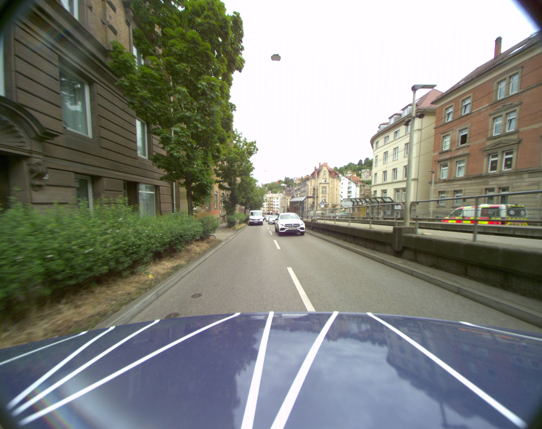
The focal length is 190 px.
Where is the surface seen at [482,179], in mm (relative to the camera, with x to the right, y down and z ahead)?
(21680, -3817, 19637)

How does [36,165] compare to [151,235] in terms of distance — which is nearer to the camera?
[151,235]

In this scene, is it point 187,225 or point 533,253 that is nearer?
point 533,253

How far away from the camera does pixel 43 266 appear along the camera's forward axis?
215 centimetres

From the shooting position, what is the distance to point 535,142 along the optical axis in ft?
51.9

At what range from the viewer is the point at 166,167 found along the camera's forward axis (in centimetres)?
626

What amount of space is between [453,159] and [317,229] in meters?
21.8

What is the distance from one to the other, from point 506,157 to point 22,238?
30.0 metres

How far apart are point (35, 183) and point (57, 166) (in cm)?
88

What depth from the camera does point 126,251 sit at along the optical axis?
3368 mm

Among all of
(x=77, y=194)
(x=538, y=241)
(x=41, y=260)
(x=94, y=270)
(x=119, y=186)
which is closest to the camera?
(x=41, y=260)

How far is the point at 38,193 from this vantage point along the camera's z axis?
4.83 metres

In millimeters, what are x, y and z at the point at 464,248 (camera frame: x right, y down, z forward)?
(3886, 645, 3852)

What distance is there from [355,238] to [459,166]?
78.9ft

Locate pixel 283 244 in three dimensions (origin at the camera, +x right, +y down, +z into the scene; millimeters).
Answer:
(599, 1486, 10031)

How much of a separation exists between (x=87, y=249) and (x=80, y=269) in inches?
10.4

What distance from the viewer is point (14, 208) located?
15.1 feet

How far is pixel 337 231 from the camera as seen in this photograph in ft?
32.4

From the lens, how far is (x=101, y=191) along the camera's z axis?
6827 mm

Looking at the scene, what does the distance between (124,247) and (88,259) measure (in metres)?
0.66

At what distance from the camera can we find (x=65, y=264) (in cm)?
236

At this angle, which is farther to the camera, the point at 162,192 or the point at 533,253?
the point at 162,192

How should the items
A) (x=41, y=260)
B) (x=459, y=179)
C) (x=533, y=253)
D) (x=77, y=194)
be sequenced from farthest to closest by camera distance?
(x=459, y=179), (x=77, y=194), (x=533, y=253), (x=41, y=260)
